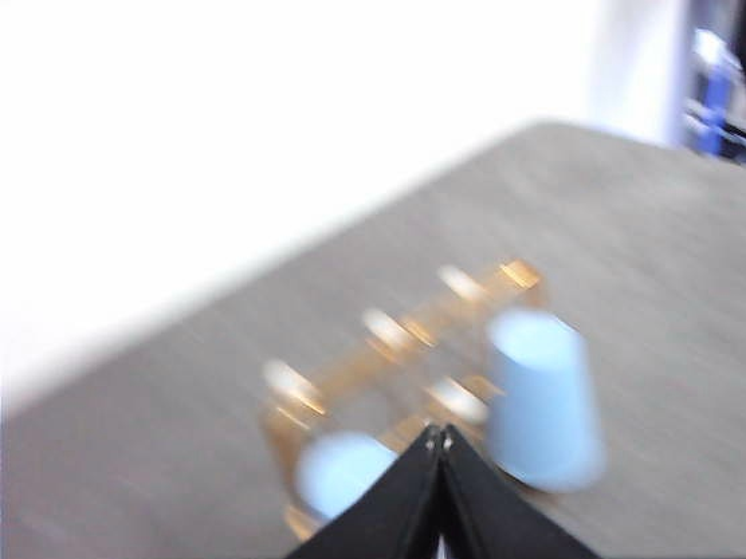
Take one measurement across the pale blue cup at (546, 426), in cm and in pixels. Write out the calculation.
Physical size ≈ 14.3 cm
Endpoints: (546, 313), (546, 489)
Apparent size = 489 − 313 = 176 px
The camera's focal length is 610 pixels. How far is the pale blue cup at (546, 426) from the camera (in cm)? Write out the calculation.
Depth = focal length × physical size ÷ apparent size = 610 × 14.3 ÷ 176 = 49.6 cm
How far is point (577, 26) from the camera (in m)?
1.095
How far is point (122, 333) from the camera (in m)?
0.721
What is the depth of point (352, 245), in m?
0.825
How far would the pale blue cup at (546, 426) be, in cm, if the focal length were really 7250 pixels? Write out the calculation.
Depth = focal length × physical size ÷ apparent size = 7250 × 14.3 ÷ 176 = 589.1 cm
